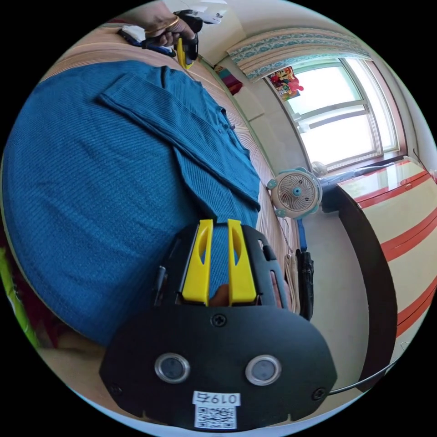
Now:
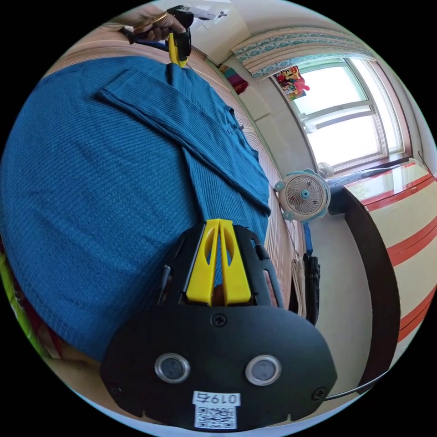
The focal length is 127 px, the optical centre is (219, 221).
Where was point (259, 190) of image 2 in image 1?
[249, 186]
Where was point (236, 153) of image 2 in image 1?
[227, 152]
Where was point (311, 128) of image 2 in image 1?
[304, 128]
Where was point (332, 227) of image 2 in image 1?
[326, 224]
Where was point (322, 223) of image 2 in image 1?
[316, 220]
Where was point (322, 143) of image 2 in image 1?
[315, 142]
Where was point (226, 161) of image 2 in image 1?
[215, 159]
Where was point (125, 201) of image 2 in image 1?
[123, 192]
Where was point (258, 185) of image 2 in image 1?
[248, 182]
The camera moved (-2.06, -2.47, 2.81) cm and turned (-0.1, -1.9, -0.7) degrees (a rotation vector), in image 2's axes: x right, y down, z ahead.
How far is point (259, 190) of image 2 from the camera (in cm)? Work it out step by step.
In image 1: (249, 186)
Lens distortion: small
Corrected for the turn = (249, 186) rotated by (0.1, 1.9, 0.7) degrees = (254, 186)
Parallax in x = 254 − 259 = -5 px, too small to triangulate
Estimated depth ≈ 61.5 cm
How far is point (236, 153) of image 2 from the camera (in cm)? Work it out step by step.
In image 1: (227, 152)
Lens distortion: too large to triangulate
Estimated depth ≈ 54.7 cm
